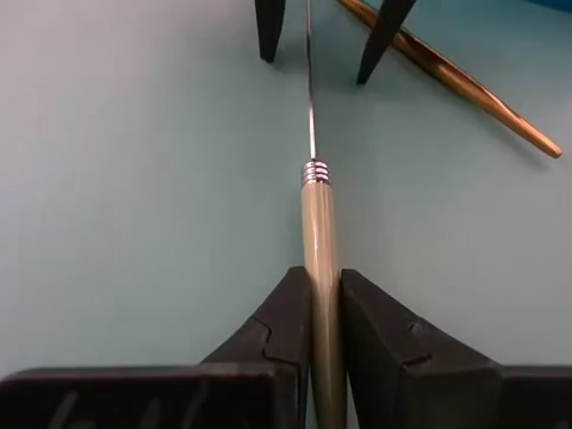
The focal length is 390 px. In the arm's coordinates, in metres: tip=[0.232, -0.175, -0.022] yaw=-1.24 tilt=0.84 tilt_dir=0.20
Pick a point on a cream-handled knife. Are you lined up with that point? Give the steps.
Cream-handled knife: at (318, 215)
Spot straight below the gripper: (323, 285)
Error right in the image ~ -0.002 m
Error up in the image ~ 0.019 m
Image right, in the arm's axes = (cos(yaw), sin(yaw)) = (cos(-1.24), sin(-1.24)) = (0.325, -0.946)
Image up, in the arm's axes = (-sin(yaw), cos(yaw)) = (0.946, 0.325)
Move = error right * image right + error up * image up = -0.002 * (0.325, -0.946) + 0.019 * (0.946, 0.325) = (0.017, 0.008) m
Target = tip + move = (0.232, -0.175) + (0.017, 0.008) = (0.249, -0.167) m
Length of the move = sqrt(0.017**2 + 0.008**2) = 0.019 m
Lined up (within 0.02 m)? 0.019 < 0.02, so yes
